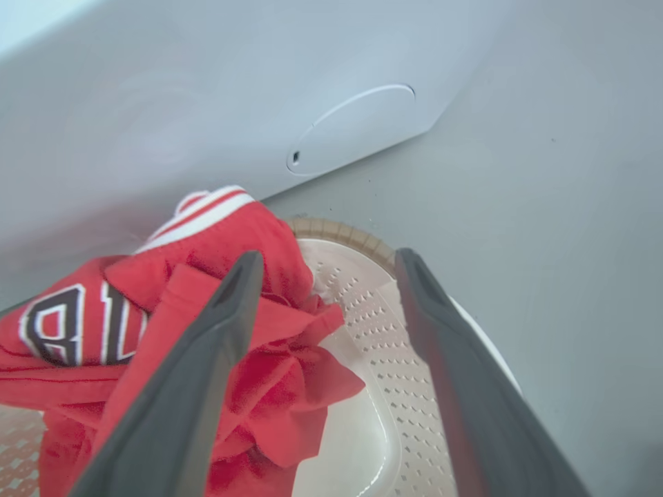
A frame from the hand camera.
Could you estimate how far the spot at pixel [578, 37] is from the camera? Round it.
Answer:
It's roughly 44 cm from the lens.
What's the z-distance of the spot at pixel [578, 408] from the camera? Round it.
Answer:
Roughly 33 cm from the viewpoint.
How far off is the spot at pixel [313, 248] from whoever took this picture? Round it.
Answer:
It's about 21 cm away.
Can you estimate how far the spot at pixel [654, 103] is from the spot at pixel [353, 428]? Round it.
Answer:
approx 55 cm
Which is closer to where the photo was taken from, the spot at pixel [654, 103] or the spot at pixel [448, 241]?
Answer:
The nearer one is the spot at pixel [448, 241].
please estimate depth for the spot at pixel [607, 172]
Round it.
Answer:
About 39 cm.
